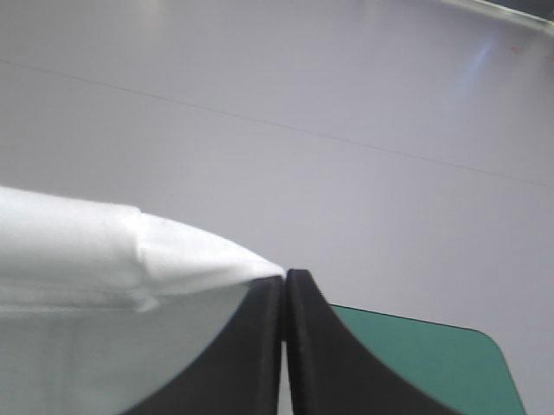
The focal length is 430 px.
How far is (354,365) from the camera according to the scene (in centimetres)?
7.6

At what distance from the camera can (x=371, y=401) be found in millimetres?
63
